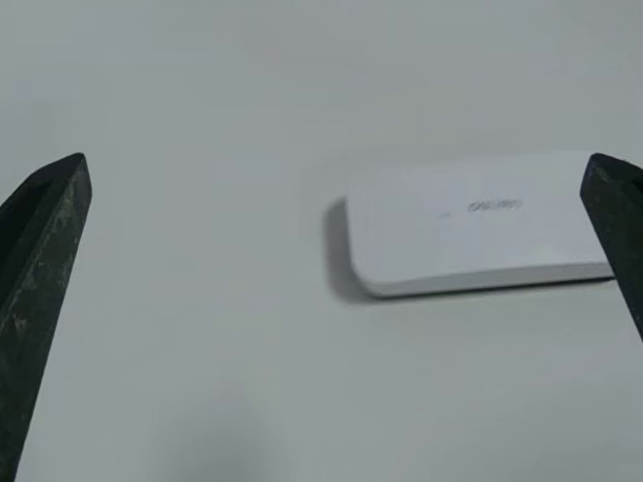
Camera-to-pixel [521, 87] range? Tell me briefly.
Close to 15.1 in.

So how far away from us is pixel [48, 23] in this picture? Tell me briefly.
Approximately 17.6 in.

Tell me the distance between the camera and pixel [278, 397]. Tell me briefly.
12.1 in from the camera.

